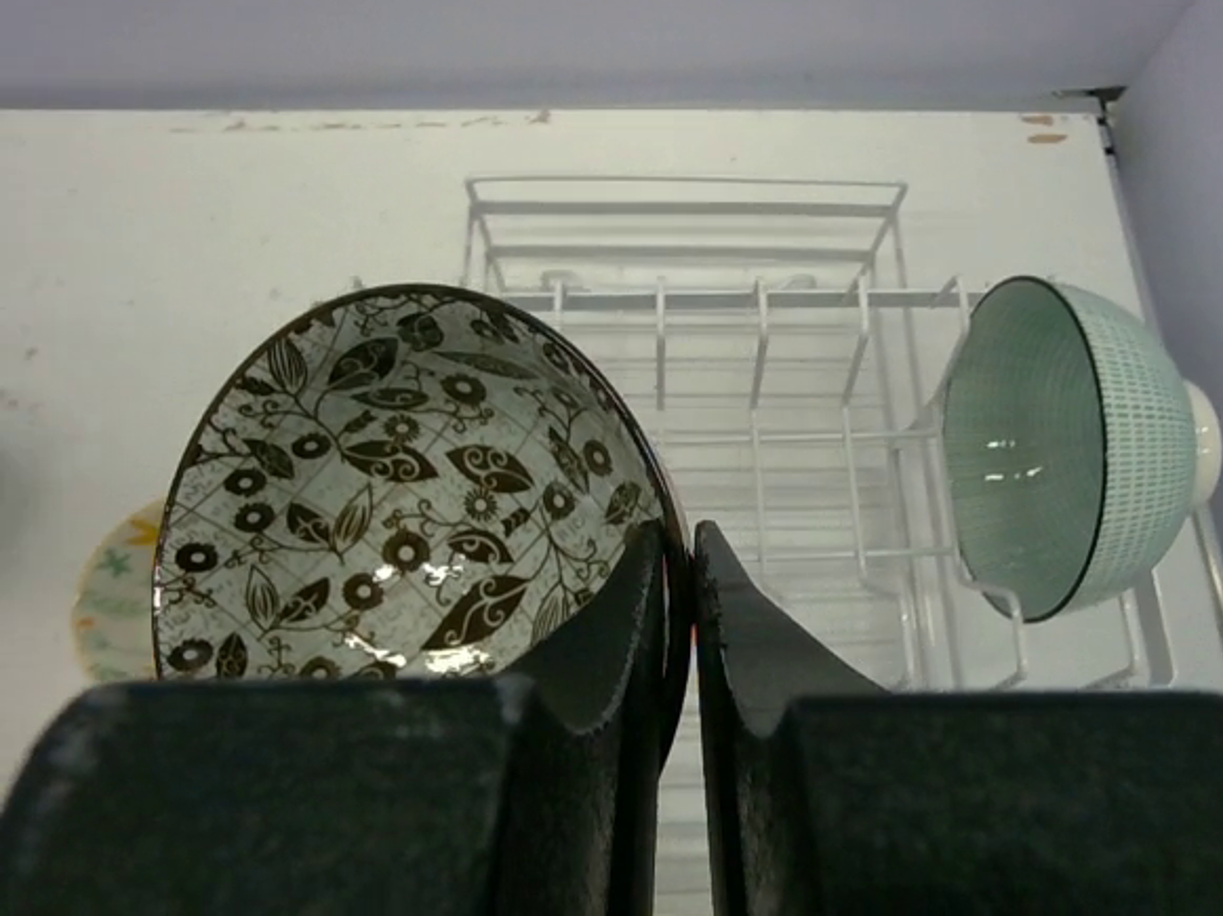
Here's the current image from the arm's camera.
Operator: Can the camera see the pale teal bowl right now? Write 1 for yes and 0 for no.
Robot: 1
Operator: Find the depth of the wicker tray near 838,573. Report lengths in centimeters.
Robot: There isn't a wicker tray in this view.
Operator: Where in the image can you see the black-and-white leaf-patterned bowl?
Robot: 398,476
